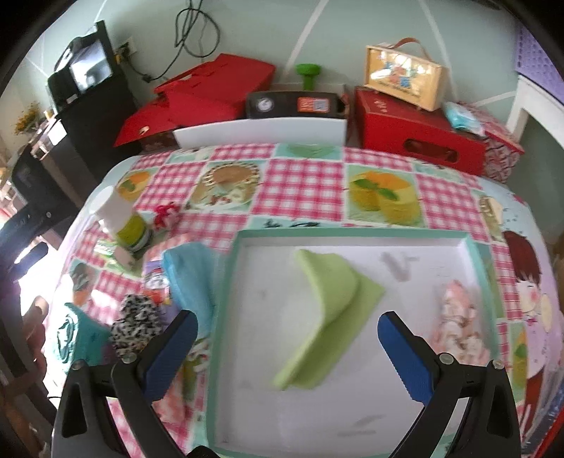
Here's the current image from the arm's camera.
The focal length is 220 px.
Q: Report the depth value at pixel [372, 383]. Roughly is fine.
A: 16 centimeters.
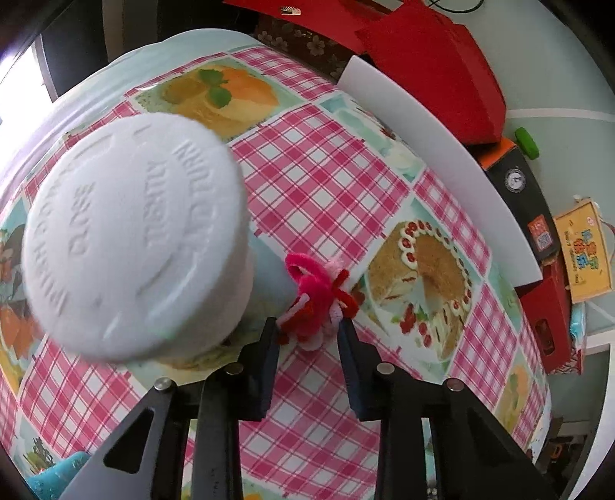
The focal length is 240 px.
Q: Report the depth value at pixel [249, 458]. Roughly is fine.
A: 10 centimeters.
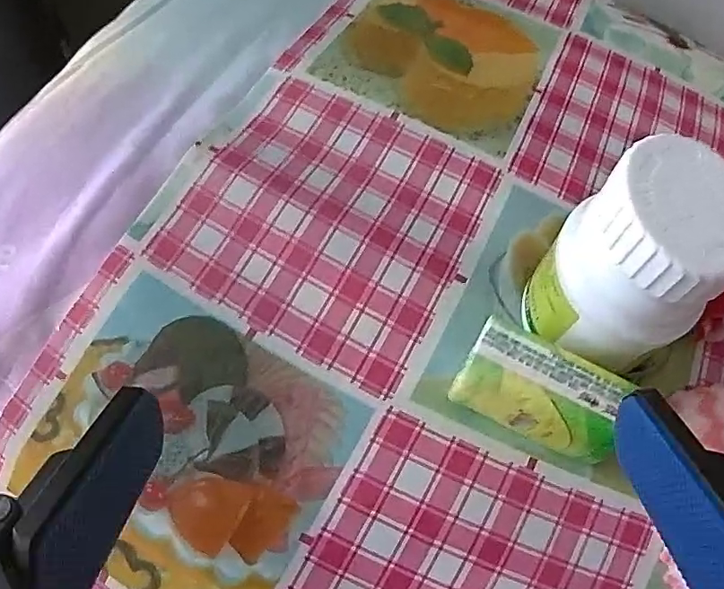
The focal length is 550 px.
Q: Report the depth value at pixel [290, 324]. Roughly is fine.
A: 22 centimeters.
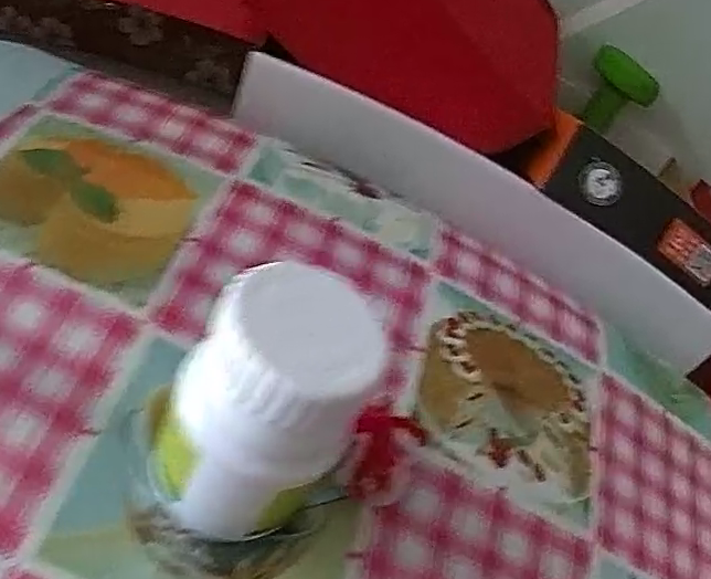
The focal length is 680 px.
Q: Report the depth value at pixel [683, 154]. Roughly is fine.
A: 71 centimeters.
